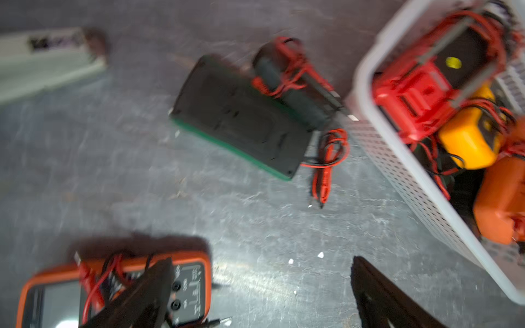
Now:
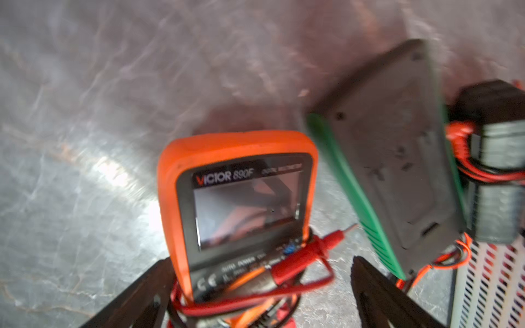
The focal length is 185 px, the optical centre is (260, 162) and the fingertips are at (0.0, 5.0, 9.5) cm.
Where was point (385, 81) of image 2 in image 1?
[193, 84]
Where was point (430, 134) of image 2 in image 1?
[238, 91]
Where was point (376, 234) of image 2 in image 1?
[251, 160]
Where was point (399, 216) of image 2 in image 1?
[253, 141]
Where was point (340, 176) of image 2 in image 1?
[204, 138]
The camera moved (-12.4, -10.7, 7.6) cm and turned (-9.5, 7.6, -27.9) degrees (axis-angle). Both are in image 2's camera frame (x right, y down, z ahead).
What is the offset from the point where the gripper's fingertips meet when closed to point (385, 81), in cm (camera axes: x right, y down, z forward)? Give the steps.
Match in image 1: (193, 84)
Lens distortion: small
With the camera's turn undone = (193, 84) rotated by (9.5, -7.6, 27.9) degrees = (216, 8)
Parallax in x = 216 - 385 = -169 px
Pixels from centre = 216 - 260 = -44 px
Depth = (focal length · move right - pixels from centre · move ahead) / parallax = (185 · (-12.4) - (-44) · 7.6) / (-169) = (-2294 - (-334.4)) / (-169) = -1959.6 / (-169) = 11.6 cm
Right of the camera ≈ 7.8 cm
Down from the camera ≈ -4.8 cm
Offset = (right, down, depth) - fingertips = (7.8, -4.8, 11.6) - (0.0, 5.0, 9.5) = (7.8, -9.8, 2.1) cm
Is that point where the fingertips would close? no
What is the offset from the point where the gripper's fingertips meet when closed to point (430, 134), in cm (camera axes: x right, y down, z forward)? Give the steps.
Match in image 1: (238, 91)
Lens distortion: small
With the camera's turn undone = (238, 91) rotated by (9.5, -7.6, 27.9) degrees = (258, 44)
Parallax in x = 258 - 430 = -172 px
Pixels from centre = 258 - 260 = -2 px
Depth = (focal length · move right - pixels from centre · move ahead) / parallax = (185 · (-12.4) - (-2) · 7.6) / (-172) = (-2294 - (-15.2)) / (-172) = -2278.8 / (-172) = 13.2 cm
Right of the camera = (x - centre x) · depth / focal length = (430 - 260) · 13.2 / 185 = 12.1 cm
Down from the camera = (y - centre y) · depth / focal length = (134 - 162) · 13.2 / 185 = -2.0 cm
Offset = (right, down, depth) - fingertips = (12.1, -2.0, 13.2) - (0.0, 5.0, 9.5) = (12.1, -7.0, 3.7) cm
Is that point where the fingertips would close? no
